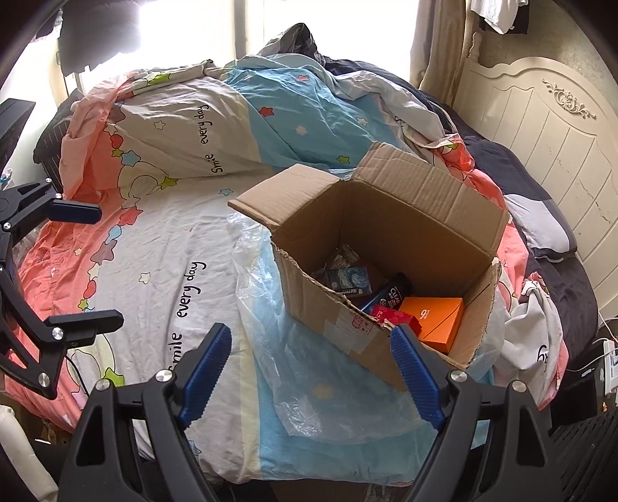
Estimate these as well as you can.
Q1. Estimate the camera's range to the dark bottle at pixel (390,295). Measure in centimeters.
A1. Maybe 34.6 cm.

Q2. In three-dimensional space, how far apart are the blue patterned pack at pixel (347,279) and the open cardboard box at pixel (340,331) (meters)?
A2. Approximately 0.101 m.

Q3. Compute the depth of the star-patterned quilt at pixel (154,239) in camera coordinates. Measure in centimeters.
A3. The star-patterned quilt at pixel (154,239) sits about 43.9 cm away.

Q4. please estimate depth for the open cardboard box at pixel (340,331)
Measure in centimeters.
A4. Its depth is about 26.4 cm.

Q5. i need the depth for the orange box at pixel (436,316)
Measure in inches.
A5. I'd say 11.0 in.

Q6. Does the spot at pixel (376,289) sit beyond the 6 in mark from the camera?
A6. Yes

